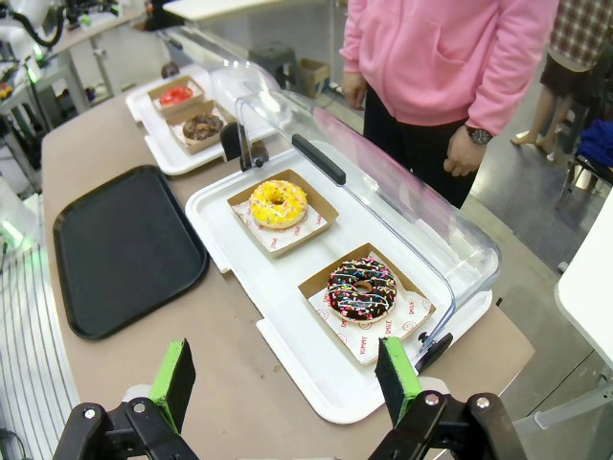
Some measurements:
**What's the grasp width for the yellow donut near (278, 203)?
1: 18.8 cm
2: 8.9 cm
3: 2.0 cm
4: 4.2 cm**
2

